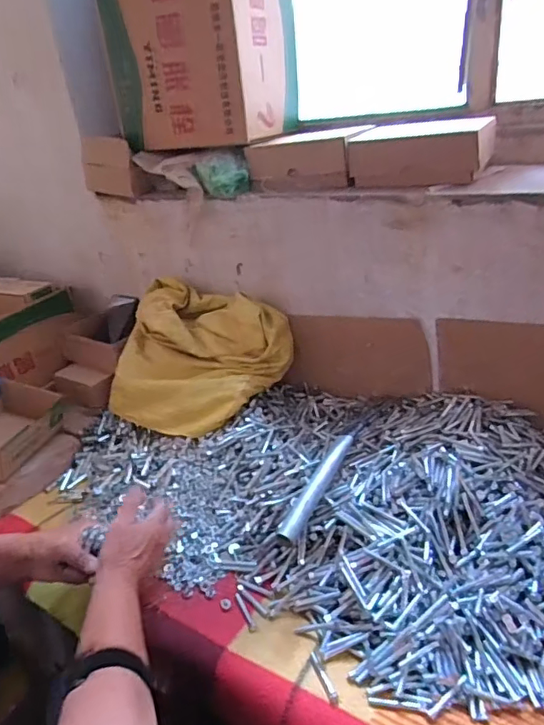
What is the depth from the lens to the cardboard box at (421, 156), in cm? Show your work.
Opposite edges: (347, 161), (494, 149)
True span across the line of sight ~ 21.7 cm
Span in pixels = sqrt((494 - 347)**2 + (161 - 149)**2) = 147 px
Focal length ~ 520 px
Distance from the camera = focal length * true span / span in pixels = 520 * 21.7 / 147 = 76.8 cm
